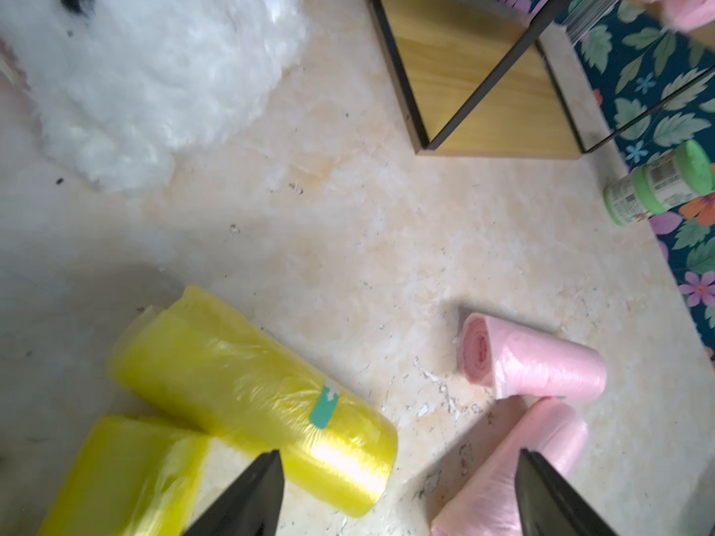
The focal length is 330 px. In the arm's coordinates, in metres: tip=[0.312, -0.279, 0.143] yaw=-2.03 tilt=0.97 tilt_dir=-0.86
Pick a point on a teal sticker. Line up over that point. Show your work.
Teal sticker: pixel (325, 406)
Spot straight below the gripper: (325, 453)
Error right in the image ≈ -0.001 m
Error up in the image ≈ 0.021 m
Image right, in the arm's axes = (cos(yaw), sin(yaw)) = (cos(-2.03), sin(-2.03)) = (-0.443, -0.896)
Image up, in the arm's axes = (-sin(yaw), cos(yaw)) = (0.896, -0.443)
Move = error right × image right + error up × image up = -0.001 × (-0.443, -0.896) + 0.021 × (0.896, -0.443) = (0.019, -0.008) m
Goal = tip + move = (0.312, -0.279) + (0.019, -0.008) = (0.331, -0.287) m
Length of the move = √(0.019² + (-0.008)²) = 0.021 m
Already lined up (within 0.02 m)? 0.021 ≥ 0.02, so no
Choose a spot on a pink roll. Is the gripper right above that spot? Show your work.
Pink roll: pixel (514, 359)
Spot straight below the gripper: (325, 453)
Error right in the image ≈ 0.137 m
Error up in the image ≈ 0.054 m
Image right, in the arm's axes = (cos(yaw), sin(yaw)) = (cos(-2.03), sin(-2.03)) = (-0.443, -0.896)
Image up, in the arm's axes = (-sin(yaw), cos(yaw)) = (0.896, -0.443)
Move = error right × image right + error up × image up = 0.137 × (-0.443, -0.896) + 0.054 × (0.896, -0.443) = (-0.012, -0.147) m
Goal = tip + move = (0.312, -0.279) + (-0.012, -0.147) = (0.300, -0.426) m
Length of the move = √((-0.012)² + (-0.147)²) = 0.147 m
Lined up (within 0.02 m)? 0.147 ≥ 0.02, so no
